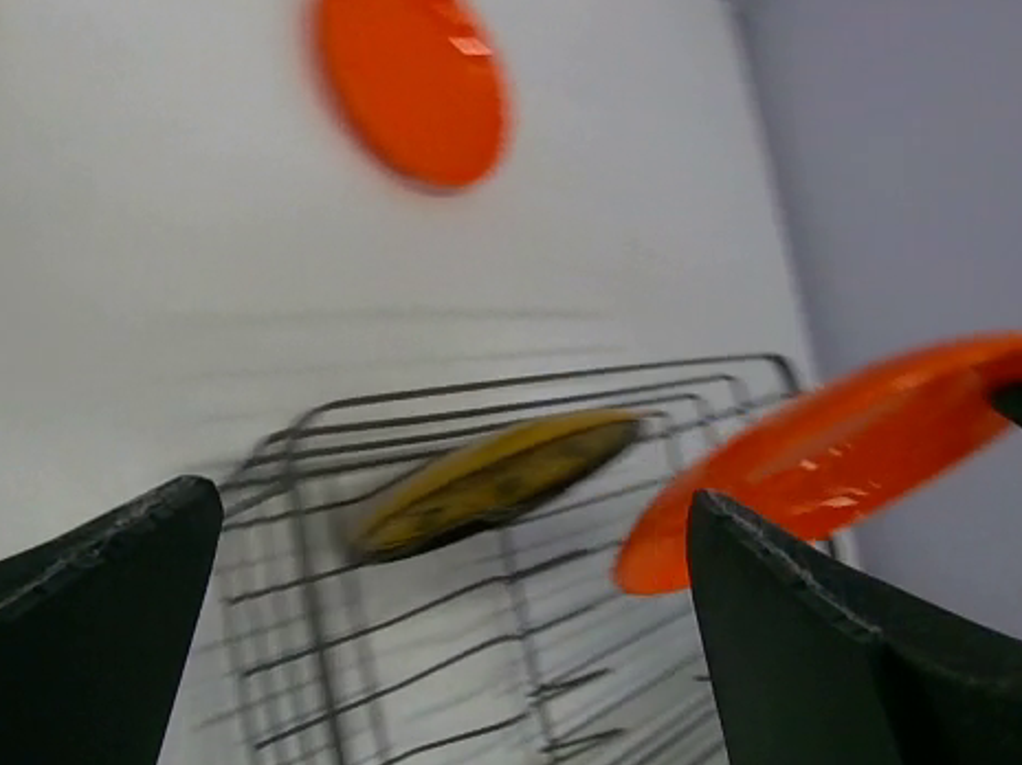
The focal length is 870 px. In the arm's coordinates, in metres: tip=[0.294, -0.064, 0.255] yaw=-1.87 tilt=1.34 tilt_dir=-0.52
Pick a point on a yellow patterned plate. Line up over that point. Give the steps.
Yellow patterned plate: at (473, 489)
Where the gripper would land: (2, 621)
Error right in the image ≈ 0.176 m
Error up in the image ≈ 0.074 m
Image right, in the arm's axes = (cos(yaw), sin(yaw)) = (cos(-1.87), sin(-1.87)) = (-0.295, -0.956)
Image up, in the arm's axes = (-sin(yaw), cos(yaw)) = (0.956, -0.295)
Move = error right * image right + error up * image up = 0.176 * (-0.295, -0.956) + 0.074 * (0.956, -0.295) = (0.019, -0.190) m
Target = tip + move = (0.294, -0.064) + (0.019, -0.190) = (0.313, -0.254) m
Length of the move = sqrt(0.019^2 + (-0.190)^2) = 0.191 m
Lined up to begin with (within 0.02 m)? 0.191 >= 0.02, so no
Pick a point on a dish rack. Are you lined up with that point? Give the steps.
Dish rack: at (478, 728)
Where the gripper would land: (2, 621)
Error right in the image ≈ 0.243 m
Error up in the image ≈ -0.032 m
Image right, in the arm's axes = (cos(yaw), sin(yaw)) = (cos(-1.87), sin(-1.87)) = (-0.295, -0.956)
Image up, in the arm's axes = (-sin(yaw), cos(yaw)) = (0.956, -0.295)
Move = error right * image right + error up * image up = 0.243 * (-0.295, -0.956) + (-0.032) * (0.956, -0.295) = (-0.102, -0.223) m
Target = tip + move = (0.294, -0.064) + (-0.102, -0.223) = (0.192, -0.287) m
Length of the move = sqrt((-0.102)^2 + (-0.223)^2) = 0.245 m
Lined up (within 0.02 m)? 0.245 >= 0.02, so no
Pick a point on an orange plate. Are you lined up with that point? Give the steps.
Orange plate: at (409, 64)
Where the gripper would land: (2, 621)
Error right in the image ≈ 0.156 m
Error up in the image ≈ 0.345 m
Image right, in the arm's axes = (cos(yaw), sin(yaw)) = (cos(-1.87), sin(-1.87)) = (-0.295, -0.956)
Image up, in the arm's axes = (-sin(yaw), cos(yaw)) = (0.956, -0.295)
Move = error right * image right + error up * image up = 0.156 * (-0.295, -0.956) + 0.345 * (0.956, -0.295) = (0.284, -0.251) m
Target = tip + move = (0.294, -0.064) + (0.284, -0.251) = (0.578, -0.315) m
Length of the move = sqrt(0.284^2 + (-0.251)^2) = 0.379 m
Lined up (within 0.02 m)? 0.379 >= 0.02, so no
